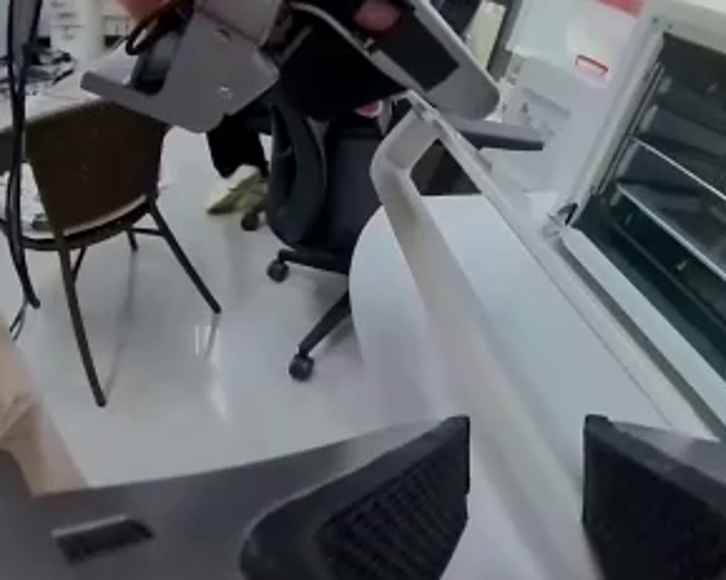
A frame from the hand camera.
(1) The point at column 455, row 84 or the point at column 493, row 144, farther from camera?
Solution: the point at column 493, row 144
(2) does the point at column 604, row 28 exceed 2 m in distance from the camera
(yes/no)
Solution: no
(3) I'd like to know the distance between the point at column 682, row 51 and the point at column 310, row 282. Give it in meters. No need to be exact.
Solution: approximately 1.17 m
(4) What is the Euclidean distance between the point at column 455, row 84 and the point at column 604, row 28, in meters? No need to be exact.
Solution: approximately 1.07 m
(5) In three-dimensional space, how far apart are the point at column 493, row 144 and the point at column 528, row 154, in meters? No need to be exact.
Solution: approximately 0.60 m
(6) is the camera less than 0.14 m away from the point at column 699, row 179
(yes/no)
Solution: no
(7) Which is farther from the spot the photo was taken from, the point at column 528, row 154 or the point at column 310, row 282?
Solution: the point at column 310, row 282
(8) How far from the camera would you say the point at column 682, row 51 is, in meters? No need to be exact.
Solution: approximately 0.20 m
